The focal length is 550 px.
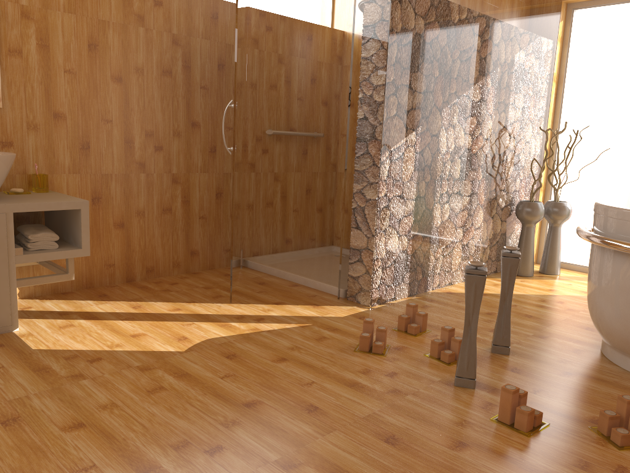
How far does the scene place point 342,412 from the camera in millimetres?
1837

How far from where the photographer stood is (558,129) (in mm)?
4244

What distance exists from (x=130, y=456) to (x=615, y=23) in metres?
4.19

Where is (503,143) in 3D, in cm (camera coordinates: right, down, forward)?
(130, -64, 375)

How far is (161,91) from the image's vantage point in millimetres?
3270

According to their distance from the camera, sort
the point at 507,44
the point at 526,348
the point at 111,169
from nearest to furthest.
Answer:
1. the point at 526,348
2. the point at 111,169
3. the point at 507,44

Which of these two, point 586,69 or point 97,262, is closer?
point 97,262

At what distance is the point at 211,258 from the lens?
371cm

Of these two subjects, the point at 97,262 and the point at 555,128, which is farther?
the point at 555,128

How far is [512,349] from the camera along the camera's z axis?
2.50 meters

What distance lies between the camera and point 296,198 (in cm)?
418

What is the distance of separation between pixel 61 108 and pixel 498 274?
3056 mm

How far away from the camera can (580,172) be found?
4.19 m

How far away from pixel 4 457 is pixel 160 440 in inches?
16.2

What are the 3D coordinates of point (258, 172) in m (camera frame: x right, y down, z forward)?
(-0.40, -0.46, 3.88)

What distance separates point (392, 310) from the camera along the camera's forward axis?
3.00 meters

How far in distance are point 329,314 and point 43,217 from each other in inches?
63.3

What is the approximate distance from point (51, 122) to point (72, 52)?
0.38m

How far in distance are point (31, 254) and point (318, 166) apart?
2354 mm

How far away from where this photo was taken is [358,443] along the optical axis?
166 centimetres

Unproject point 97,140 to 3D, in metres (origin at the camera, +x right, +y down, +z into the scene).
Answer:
(-1.22, -0.53, 3.05)

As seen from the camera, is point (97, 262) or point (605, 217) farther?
point (97, 262)

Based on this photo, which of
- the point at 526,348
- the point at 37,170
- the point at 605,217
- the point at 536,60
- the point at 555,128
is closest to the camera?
the point at 605,217
